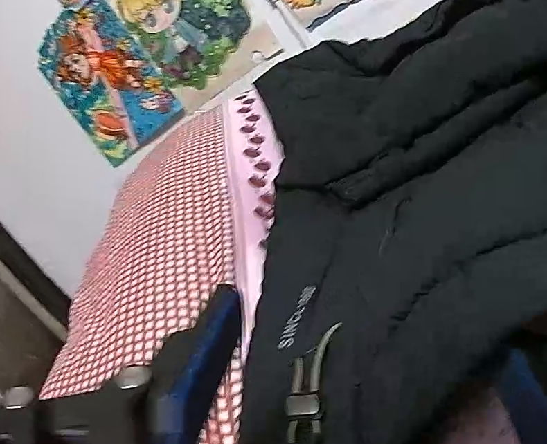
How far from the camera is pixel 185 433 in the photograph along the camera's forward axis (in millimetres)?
72

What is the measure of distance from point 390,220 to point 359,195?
66 millimetres

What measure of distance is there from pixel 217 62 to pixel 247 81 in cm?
7.7

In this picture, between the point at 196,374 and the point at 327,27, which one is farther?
the point at 327,27

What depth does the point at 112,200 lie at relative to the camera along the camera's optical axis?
1049 mm

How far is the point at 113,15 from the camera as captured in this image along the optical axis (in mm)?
817

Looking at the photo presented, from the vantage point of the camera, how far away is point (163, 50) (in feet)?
2.786

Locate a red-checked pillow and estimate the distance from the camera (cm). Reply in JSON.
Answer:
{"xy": [151, 255], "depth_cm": 39.2}

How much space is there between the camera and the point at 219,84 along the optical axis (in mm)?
881

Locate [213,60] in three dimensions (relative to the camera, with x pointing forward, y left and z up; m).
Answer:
(0.856, 0.136, 0.334)

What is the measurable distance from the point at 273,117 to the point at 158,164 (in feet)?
0.549

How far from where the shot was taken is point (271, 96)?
0.540 m

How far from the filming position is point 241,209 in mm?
418

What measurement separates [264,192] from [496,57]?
0.862ft

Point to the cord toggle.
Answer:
(302, 414)

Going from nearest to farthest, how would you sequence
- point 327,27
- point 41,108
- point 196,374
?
point 196,374, point 327,27, point 41,108

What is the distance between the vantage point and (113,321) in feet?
1.143

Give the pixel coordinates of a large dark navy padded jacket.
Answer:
(539,144)

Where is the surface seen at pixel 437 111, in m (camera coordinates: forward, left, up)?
(0.339, -0.139, 0.095)

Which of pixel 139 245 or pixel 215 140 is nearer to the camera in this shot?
pixel 139 245
